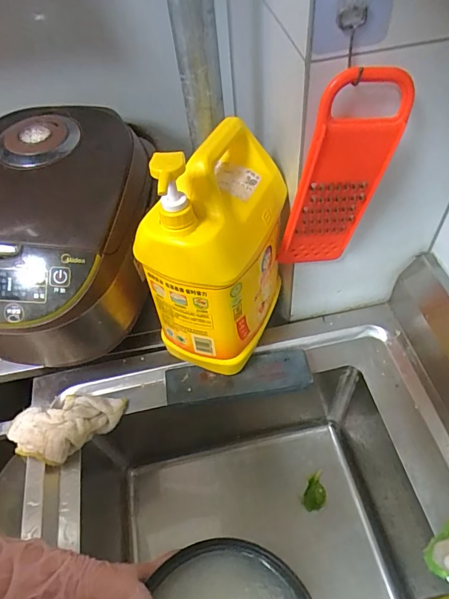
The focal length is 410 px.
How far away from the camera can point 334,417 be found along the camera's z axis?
0.773 m

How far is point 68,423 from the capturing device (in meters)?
0.538

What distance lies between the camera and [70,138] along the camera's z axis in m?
0.538

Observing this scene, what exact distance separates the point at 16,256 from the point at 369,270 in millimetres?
468

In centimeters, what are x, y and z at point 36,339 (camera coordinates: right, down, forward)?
(-24.0, 5.2, 52.6)

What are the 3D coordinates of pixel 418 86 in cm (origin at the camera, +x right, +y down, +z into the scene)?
(19.1, -21.0, 40.5)

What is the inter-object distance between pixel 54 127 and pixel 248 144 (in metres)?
0.271

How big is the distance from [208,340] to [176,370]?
0.106m

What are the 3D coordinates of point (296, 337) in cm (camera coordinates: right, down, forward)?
(11.1, 5.8, 63.9)

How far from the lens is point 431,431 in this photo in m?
0.548

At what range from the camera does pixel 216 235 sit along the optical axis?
0.399m

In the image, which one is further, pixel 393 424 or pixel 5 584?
pixel 393 424

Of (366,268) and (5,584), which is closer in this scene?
(5,584)

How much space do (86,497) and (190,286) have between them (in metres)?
0.571

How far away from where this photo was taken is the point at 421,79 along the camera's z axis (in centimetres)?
40.1

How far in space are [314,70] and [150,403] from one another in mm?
460

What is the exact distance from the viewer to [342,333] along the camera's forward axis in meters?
0.640

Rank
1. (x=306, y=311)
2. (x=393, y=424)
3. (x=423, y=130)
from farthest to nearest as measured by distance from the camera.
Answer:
(x=306, y=311), (x=393, y=424), (x=423, y=130)

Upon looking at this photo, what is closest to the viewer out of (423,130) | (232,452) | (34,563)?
(34,563)

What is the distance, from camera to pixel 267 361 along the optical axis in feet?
1.933

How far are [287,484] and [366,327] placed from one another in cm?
33.0

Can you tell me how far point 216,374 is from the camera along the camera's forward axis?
22.91 inches

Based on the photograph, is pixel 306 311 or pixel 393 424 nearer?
pixel 393 424
